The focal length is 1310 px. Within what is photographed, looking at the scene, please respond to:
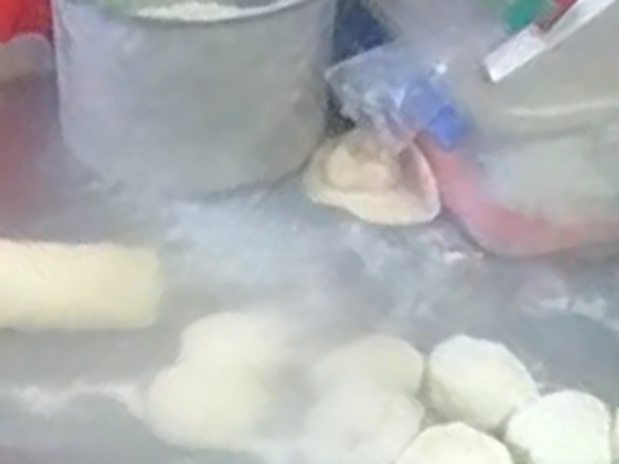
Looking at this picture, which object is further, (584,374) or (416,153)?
(416,153)

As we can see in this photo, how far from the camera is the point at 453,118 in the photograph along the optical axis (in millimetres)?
841

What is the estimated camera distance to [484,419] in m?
0.721

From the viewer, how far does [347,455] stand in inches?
28.56

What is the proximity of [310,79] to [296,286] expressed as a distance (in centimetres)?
14.7

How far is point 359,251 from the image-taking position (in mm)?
906

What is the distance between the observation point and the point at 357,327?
32.17 inches

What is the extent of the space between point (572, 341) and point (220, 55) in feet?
0.942

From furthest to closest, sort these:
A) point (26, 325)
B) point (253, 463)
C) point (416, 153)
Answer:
point (416, 153) → point (26, 325) → point (253, 463)

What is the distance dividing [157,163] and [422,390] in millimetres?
296

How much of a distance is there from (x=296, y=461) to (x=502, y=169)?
23.5 cm

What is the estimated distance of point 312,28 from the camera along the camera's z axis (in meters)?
0.931

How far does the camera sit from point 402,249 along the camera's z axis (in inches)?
35.31

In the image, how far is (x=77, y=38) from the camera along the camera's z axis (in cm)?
88.0

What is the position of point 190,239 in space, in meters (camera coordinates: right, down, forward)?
(-0.083, 0.005, 0.926)

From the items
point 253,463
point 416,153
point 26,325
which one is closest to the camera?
point 253,463

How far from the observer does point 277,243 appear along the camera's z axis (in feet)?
3.009

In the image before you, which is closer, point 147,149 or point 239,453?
point 239,453

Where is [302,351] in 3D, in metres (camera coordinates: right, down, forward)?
(-0.005, 0.072, 0.799)

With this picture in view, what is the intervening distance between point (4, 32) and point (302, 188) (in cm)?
28.1

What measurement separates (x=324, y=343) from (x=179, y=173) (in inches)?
8.57

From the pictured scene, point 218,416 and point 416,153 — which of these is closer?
point 218,416

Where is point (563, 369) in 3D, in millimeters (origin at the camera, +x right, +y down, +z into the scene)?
(143, 79, 793)
